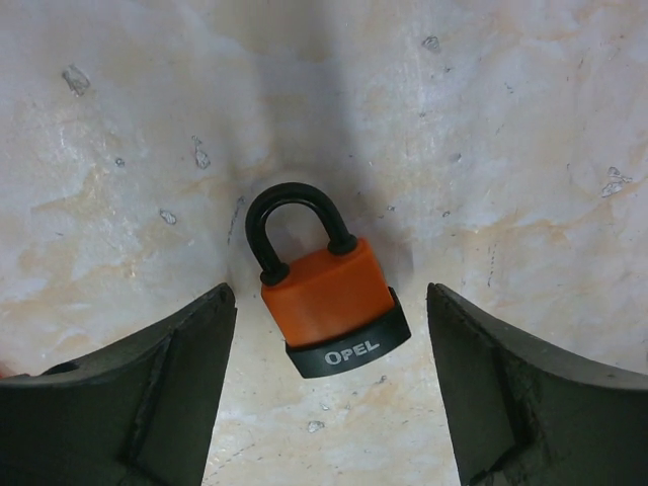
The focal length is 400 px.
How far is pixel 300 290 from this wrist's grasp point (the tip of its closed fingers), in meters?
0.019

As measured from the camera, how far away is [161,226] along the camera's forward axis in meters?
0.136

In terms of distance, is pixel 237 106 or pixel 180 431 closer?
pixel 180 431

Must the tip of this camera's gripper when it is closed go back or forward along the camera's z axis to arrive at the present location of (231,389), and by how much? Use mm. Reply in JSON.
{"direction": "forward", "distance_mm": 29}

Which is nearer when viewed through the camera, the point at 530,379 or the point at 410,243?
the point at 530,379

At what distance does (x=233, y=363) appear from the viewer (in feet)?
0.562

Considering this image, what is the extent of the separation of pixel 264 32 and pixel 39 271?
4.42 inches

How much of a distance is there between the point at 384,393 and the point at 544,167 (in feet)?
0.408

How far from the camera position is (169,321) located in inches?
4.20

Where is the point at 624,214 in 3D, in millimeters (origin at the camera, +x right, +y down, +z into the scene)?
(121, -12, 160)

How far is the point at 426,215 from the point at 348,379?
8.8 centimetres

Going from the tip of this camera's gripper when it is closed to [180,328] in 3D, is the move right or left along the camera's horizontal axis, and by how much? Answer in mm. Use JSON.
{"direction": "left", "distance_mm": 39}

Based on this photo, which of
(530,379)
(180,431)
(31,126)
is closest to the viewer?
(530,379)

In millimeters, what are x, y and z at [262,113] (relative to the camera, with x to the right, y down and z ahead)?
(-21, -40, 122)

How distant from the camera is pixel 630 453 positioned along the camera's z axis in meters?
0.052

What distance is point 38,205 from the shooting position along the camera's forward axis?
0.416 feet

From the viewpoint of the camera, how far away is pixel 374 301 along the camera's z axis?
14.0 centimetres

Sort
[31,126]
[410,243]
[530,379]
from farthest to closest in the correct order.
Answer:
[410,243]
[31,126]
[530,379]

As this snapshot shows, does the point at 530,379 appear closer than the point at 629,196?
Yes

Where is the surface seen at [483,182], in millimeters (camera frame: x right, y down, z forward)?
(56, -22, 144)

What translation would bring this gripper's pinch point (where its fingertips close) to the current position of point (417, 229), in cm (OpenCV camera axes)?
(3.3, -2.5, 0.1)

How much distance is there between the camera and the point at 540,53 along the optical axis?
0.124 meters

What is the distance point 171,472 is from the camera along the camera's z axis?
0.089 meters

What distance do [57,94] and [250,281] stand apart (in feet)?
0.278

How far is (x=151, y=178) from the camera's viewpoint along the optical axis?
128 millimetres

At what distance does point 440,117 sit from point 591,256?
9.8 centimetres

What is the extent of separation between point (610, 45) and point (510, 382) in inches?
4.60
